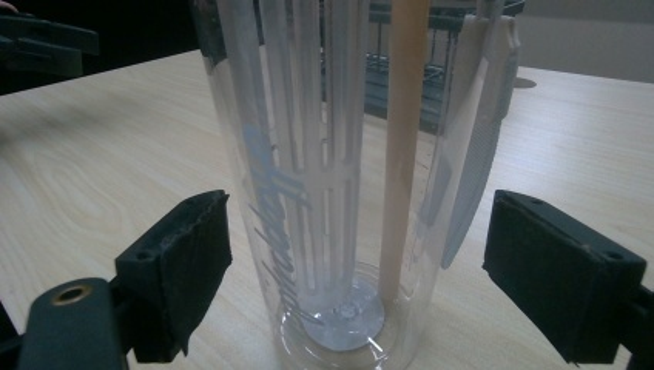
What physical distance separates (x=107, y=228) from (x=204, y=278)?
188 millimetres

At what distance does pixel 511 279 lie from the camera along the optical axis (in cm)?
8.6

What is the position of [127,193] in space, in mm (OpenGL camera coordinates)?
(-154, -6, -258)

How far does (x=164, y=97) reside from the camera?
1.402 feet

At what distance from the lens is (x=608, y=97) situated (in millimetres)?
391

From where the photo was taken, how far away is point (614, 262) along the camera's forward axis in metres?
0.06

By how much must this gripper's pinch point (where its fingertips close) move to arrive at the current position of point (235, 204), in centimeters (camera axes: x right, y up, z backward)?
(-7.5, -0.5, -13.1)

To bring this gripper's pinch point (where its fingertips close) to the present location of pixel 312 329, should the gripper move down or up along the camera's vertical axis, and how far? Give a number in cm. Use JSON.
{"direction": "down", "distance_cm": 5.9}

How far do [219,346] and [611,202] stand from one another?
0.27 m

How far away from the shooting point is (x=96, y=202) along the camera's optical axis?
24.9 centimetres

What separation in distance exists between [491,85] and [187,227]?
0.308 feet

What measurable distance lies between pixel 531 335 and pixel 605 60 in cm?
160.0

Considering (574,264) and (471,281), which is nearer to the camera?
(574,264)

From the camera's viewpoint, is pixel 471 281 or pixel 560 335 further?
pixel 471 281

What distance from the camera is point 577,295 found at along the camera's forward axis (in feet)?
0.22

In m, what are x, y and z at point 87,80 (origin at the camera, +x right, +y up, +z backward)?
(-0.358, 0.158, -0.499)

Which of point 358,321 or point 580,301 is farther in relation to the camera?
point 358,321

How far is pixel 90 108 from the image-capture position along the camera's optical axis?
15.99 inches

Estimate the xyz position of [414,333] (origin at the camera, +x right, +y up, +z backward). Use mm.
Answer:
(41, -68, -154)

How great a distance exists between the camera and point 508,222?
87mm

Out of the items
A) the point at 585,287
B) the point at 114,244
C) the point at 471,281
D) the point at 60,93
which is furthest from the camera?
the point at 60,93

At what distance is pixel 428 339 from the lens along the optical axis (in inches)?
6.13

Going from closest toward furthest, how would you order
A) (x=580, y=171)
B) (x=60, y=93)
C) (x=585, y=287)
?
(x=585, y=287), (x=580, y=171), (x=60, y=93)

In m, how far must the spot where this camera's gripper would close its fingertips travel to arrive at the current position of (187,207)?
0.05

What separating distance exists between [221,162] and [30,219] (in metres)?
0.14

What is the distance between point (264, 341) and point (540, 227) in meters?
0.13

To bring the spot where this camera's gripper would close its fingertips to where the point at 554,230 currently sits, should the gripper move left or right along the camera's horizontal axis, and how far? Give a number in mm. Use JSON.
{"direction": "right", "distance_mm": 42}
